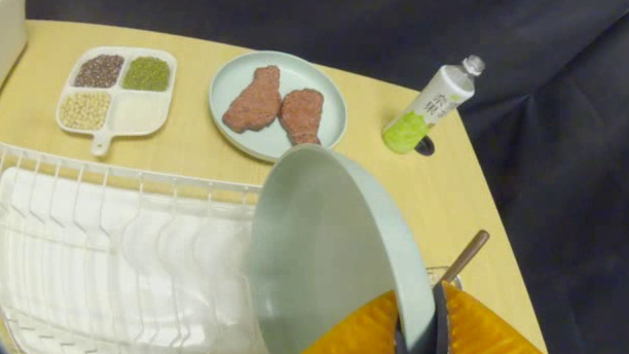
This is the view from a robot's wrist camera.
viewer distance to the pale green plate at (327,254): 8.2 inches.
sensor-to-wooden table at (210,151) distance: 16.7 inches.
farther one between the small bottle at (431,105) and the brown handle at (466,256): The small bottle.
